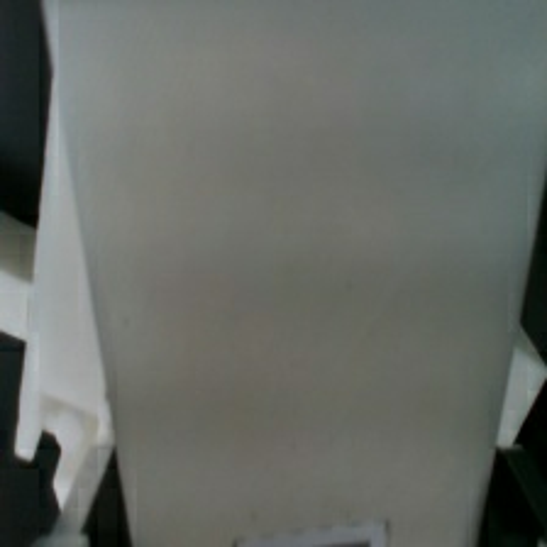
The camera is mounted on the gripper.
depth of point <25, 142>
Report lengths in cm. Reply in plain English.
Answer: The z-distance from the camera to point <25, 142> is 20.0 centimeters.
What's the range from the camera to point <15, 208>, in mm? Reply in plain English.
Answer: Point <15, 208> sits 208 millimeters from the camera.
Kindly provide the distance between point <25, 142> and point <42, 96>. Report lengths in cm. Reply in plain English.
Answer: Point <42, 96> lies at a distance from point <25, 142> of about 1.8 centimeters.
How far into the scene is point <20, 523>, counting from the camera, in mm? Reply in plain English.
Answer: The depth of point <20, 523> is 265 millimeters.
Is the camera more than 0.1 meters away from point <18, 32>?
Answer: Yep
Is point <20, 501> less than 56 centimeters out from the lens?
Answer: Yep
